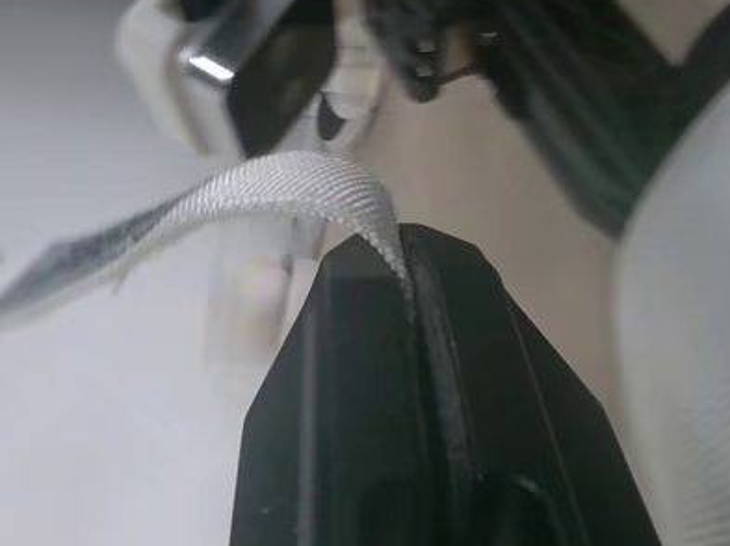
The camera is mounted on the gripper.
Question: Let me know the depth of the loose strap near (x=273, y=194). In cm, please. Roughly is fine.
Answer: 8 centimeters

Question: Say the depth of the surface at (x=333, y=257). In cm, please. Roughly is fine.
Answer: 8 centimeters

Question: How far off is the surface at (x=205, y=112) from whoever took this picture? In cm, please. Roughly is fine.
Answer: 15 centimeters

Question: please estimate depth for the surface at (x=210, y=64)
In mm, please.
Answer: 141 millimeters

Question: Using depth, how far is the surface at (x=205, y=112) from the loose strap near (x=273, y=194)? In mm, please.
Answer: 74 millimeters

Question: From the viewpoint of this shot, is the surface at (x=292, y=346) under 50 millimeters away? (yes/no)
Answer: no

